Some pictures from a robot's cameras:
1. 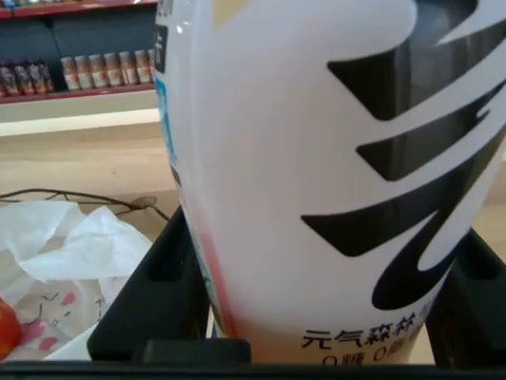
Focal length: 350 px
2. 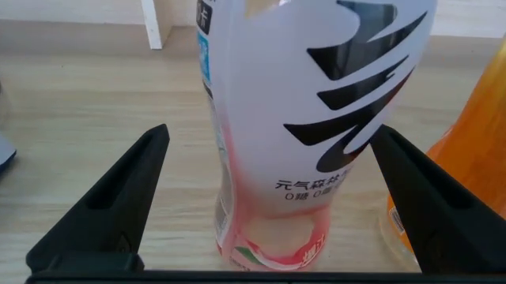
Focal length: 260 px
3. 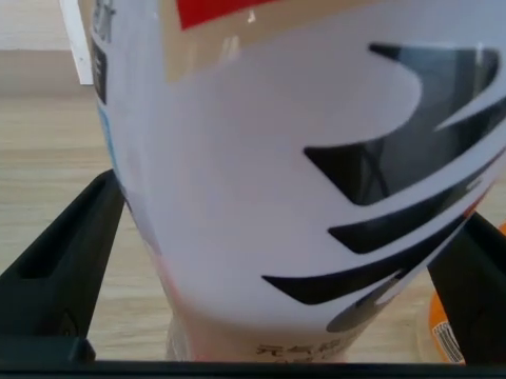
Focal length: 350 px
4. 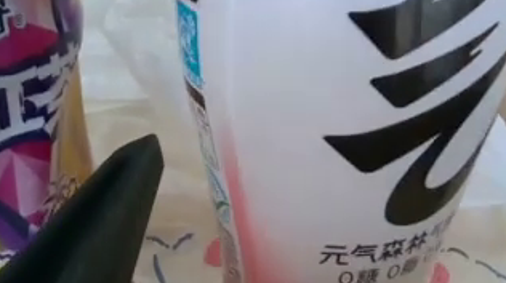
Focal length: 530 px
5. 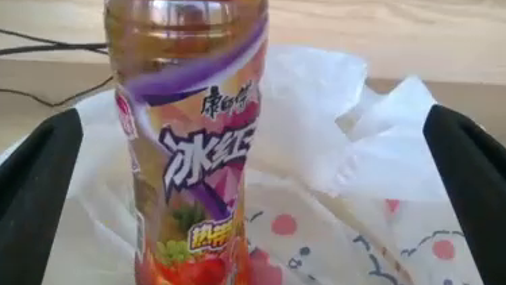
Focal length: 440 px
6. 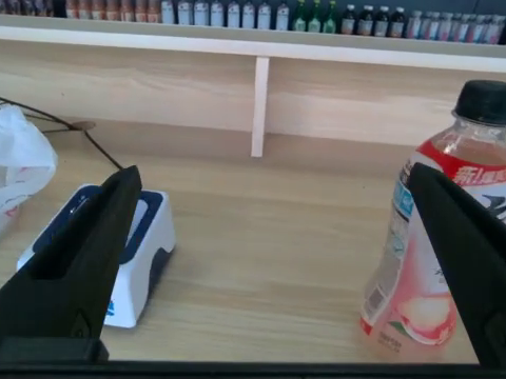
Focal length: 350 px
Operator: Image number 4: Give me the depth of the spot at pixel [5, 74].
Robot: 11.6 cm
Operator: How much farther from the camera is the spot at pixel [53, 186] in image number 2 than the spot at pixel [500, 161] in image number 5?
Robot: 11.2 cm
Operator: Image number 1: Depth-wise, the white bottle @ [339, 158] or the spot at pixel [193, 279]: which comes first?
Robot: the white bottle @ [339, 158]
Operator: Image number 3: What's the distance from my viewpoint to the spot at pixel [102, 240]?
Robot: 9.5 cm
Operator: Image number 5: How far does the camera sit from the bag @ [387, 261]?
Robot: 27.7 cm
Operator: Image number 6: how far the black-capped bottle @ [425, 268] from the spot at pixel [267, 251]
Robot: 19.3 cm
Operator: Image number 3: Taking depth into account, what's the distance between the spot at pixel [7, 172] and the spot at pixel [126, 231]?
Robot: 11.9 cm
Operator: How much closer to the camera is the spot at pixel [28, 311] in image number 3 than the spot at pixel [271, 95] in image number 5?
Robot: 16.4 cm
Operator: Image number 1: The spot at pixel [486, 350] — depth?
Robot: 6.2 cm
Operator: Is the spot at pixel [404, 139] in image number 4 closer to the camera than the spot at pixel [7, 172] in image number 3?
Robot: yes
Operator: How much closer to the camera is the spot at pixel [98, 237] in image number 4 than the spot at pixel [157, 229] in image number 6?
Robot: 22.0 cm
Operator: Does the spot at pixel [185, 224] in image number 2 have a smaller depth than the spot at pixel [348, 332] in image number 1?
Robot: no
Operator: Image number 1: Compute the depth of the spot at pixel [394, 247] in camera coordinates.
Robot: 5.9 cm
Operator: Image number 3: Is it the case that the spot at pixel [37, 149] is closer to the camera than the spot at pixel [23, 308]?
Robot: no
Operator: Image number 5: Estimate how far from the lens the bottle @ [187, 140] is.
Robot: 16.5 cm
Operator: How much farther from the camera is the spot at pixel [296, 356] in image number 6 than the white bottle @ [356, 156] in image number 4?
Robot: 19.2 cm
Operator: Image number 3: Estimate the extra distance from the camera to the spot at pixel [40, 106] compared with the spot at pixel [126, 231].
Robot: 10.8 cm
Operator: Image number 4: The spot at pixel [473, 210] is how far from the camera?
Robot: 19.0 cm
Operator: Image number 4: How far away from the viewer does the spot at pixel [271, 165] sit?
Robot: 9.0 cm
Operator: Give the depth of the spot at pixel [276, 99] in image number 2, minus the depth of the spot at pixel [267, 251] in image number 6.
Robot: -31.1 cm
